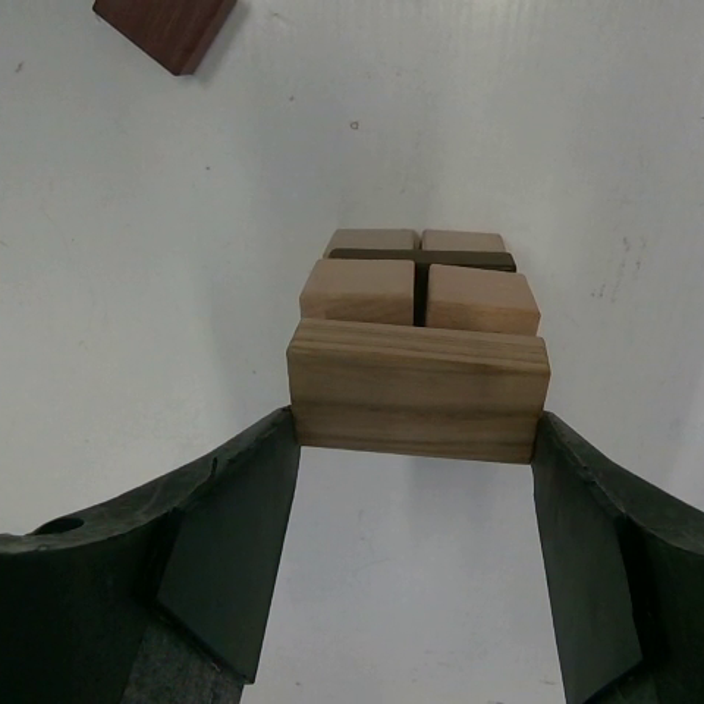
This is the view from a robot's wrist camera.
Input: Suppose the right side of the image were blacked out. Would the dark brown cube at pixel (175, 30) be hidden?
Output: no
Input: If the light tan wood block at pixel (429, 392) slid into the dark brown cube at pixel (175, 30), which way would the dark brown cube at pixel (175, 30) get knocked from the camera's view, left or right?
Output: left
